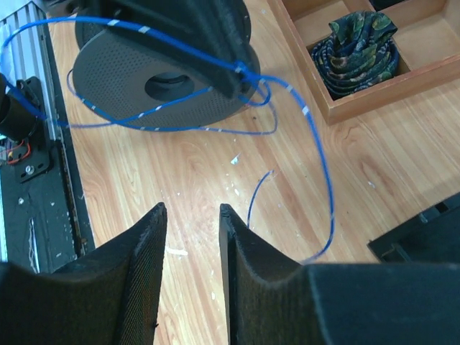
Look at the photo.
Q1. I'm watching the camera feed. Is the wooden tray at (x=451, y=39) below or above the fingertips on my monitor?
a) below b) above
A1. b

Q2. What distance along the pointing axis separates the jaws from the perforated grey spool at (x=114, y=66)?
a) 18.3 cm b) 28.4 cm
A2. a

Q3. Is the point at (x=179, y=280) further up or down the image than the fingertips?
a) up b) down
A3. b

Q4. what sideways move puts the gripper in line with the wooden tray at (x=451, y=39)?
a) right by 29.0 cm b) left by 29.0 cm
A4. a

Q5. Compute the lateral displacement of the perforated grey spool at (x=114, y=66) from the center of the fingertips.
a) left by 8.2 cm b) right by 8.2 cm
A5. a

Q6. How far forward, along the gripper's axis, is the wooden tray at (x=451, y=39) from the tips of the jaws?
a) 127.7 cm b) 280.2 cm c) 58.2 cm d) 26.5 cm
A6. d

